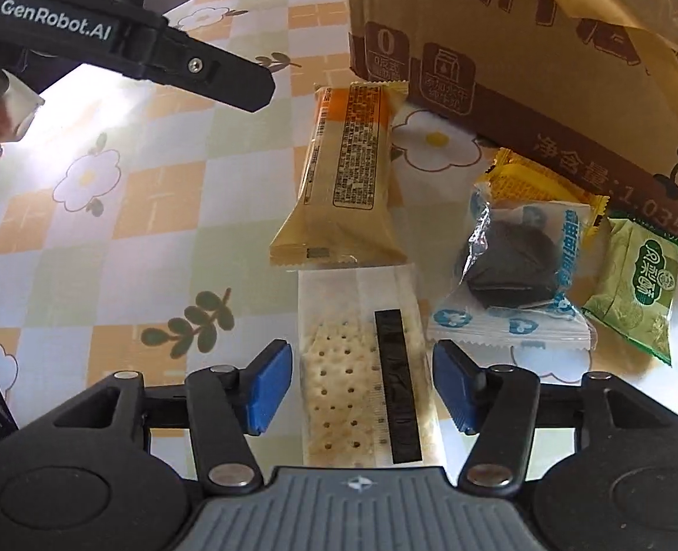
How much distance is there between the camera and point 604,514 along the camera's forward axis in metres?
0.04

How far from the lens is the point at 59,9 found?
8.7 cm

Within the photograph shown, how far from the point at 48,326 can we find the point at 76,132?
174 mm

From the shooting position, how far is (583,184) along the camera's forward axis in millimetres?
208

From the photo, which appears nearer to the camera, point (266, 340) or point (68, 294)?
point (266, 340)

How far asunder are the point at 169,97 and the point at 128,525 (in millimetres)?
317

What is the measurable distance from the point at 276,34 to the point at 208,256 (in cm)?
23.2

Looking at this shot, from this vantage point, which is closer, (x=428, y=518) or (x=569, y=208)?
(x=428, y=518)

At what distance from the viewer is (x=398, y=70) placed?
249mm

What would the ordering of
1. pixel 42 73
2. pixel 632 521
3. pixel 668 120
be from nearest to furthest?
pixel 632 521 < pixel 668 120 < pixel 42 73

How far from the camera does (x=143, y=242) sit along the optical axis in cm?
22.2

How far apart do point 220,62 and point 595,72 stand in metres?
0.16

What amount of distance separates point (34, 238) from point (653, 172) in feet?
1.16

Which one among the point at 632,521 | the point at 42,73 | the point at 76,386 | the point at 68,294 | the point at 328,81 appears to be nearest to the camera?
the point at 632,521

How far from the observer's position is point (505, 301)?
0.570 feet

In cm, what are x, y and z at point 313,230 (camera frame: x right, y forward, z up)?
(-1.1, 19.2, 2.0)

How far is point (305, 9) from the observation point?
361 millimetres

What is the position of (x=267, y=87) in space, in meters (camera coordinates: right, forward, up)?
(-0.028, 0.157, 0.072)

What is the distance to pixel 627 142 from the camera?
17.0 cm

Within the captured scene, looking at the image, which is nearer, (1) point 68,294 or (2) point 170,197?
(1) point 68,294

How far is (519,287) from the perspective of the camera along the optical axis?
6.68 inches

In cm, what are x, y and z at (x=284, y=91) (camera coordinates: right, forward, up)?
(-3.9, 28.6, 12.8)

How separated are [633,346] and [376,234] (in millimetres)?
130
